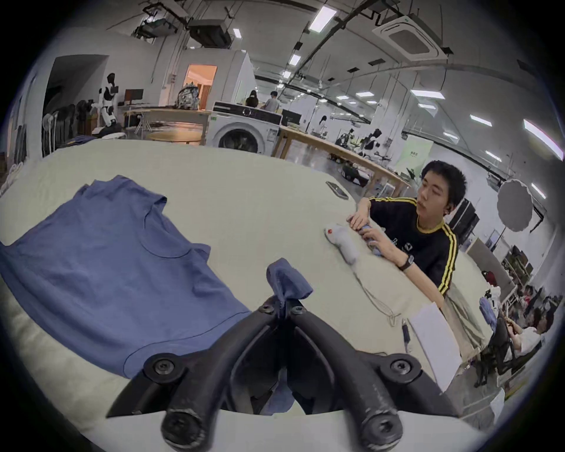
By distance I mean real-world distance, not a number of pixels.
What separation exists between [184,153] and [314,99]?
26.283 feet

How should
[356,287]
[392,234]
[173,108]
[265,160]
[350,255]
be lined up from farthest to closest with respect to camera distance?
[173,108] → [265,160] → [392,234] → [350,255] → [356,287]

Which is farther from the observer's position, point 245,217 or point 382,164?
point 382,164

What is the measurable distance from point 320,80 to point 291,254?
887.5cm

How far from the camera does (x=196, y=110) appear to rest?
1.204 m

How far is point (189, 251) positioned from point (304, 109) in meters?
8.353

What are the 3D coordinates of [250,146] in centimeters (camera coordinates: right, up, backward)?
(-27.8, 70.4, -135.2)

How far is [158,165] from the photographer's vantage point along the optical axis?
48.4 centimetres

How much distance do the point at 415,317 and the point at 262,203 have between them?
0.490 m

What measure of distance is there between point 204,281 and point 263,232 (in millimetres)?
182

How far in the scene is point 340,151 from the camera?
1.425 meters

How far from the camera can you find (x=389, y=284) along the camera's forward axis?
33.3 cm

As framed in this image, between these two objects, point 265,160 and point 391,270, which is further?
point 265,160

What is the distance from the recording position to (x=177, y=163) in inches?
21.23

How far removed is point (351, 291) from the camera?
0.974 feet

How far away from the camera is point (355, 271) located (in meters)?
0.344

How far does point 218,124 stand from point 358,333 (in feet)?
5.036

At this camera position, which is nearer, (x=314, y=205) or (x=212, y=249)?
(x=212, y=249)

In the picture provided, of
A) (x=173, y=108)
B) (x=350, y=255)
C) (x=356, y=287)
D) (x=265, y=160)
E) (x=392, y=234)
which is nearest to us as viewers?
(x=356, y=287)

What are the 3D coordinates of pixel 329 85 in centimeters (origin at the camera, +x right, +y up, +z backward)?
(218.5, 656.4, -582.5)

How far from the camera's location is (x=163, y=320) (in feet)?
0.526

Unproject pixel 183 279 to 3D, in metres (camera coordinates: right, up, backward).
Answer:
(-0.149, -0.081, -0.216)

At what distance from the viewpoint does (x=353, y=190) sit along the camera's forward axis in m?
3.481
